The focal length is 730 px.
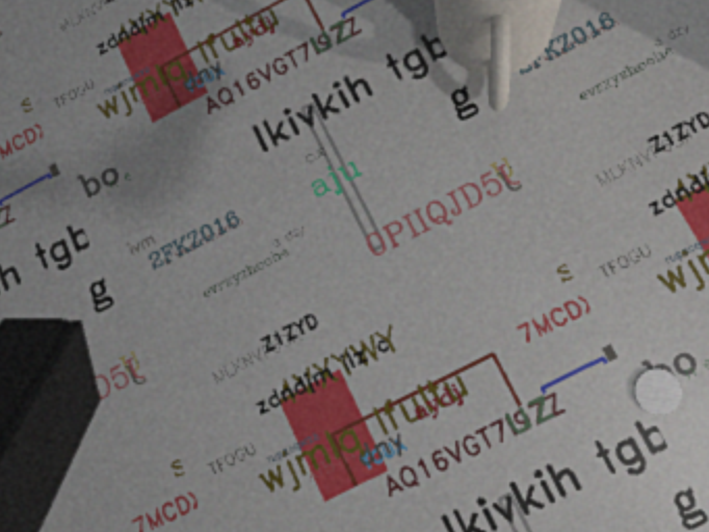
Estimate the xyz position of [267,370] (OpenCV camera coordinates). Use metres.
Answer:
(-0.053, 0.063, 0.451)

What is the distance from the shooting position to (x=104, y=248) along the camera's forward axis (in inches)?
18.60

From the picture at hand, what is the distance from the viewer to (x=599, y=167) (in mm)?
425

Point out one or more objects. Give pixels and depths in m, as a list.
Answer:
- coin (658,391): 0.412 m

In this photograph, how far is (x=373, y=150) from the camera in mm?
448

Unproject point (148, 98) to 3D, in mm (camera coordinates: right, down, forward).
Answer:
(-136, -111, 474)

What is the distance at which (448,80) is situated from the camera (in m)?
0.443

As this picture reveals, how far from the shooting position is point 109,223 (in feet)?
1.552

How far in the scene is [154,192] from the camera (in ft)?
1.539

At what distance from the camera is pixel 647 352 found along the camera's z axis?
0.416 m

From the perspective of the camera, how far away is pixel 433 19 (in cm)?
44.6

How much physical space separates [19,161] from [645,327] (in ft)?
1.343
